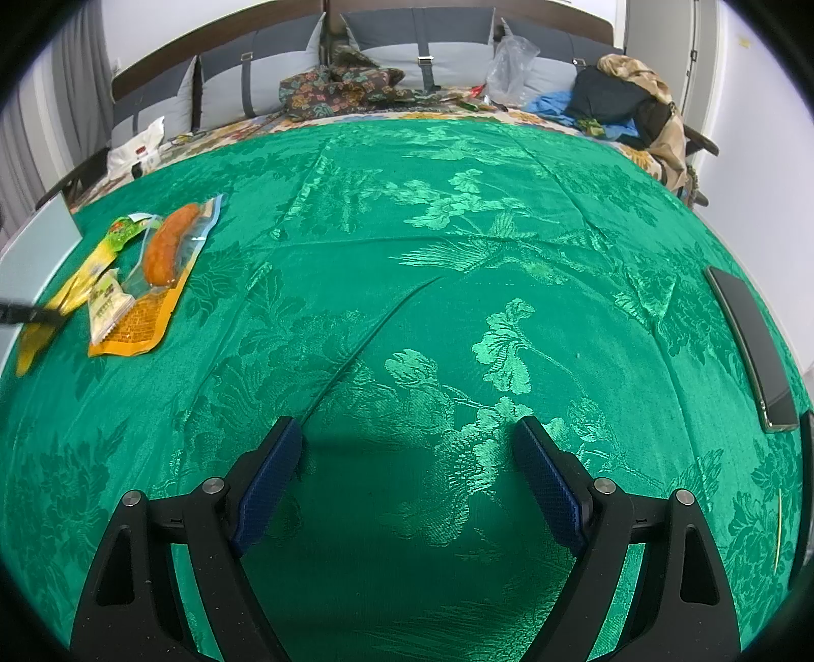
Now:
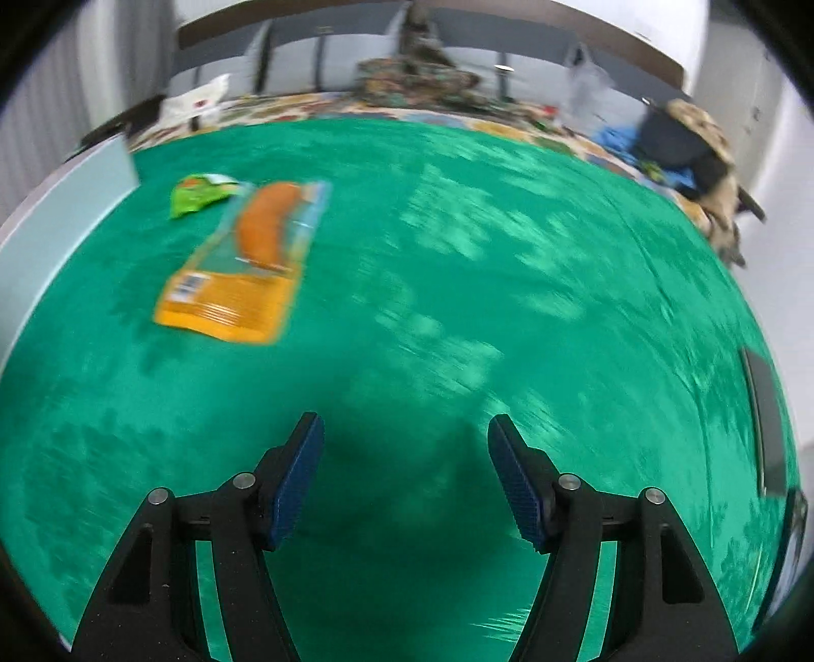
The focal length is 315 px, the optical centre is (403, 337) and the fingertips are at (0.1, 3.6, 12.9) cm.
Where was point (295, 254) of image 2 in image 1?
[184, 266]
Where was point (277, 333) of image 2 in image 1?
[162, 339]
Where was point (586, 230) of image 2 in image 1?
[493, 181]
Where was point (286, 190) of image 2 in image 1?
[188, 211]
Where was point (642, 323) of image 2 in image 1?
[564, 257]
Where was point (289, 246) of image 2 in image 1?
[180, 261]
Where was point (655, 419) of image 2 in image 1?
[593, 362]
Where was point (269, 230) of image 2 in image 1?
[166, 251]
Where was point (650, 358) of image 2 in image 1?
[579, 293]
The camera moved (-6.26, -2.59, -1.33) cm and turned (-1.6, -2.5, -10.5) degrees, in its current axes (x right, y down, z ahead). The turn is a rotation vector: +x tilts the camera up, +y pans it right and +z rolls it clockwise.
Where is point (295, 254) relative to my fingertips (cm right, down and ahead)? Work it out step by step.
In image 1: (184, 266)
Lens distortion: too large to triangulate
Depth by eye ≈ 20.7 cm
Right of the camera ≈ -7.6 cm
Down from the camera ≈ -5.8 cm
From the fingertips = (right, down, depth) - fingertips = (-7.6, -5.8, 20.7) - (0.1, 3.6, 12.9) = (-7.7, -9.4, 7.8) cm
Between the fingers? no
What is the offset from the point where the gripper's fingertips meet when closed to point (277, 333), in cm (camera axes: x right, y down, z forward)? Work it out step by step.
In image 1: (162, 339)
Lens distortion: too large to triangulate
Depth by eye ≈ 17.0 cm
Right of the camera ≈ -7.2 cm
Down from the camera ≈ -0.2 cm
From the fingertips = (right, down, depth) - fingertips = (-7.2, -0.2, 17.0) - (0.1, 3.6, 12.9) = (-7.3, -3.8, 4.1) cm
Between the fingers? no
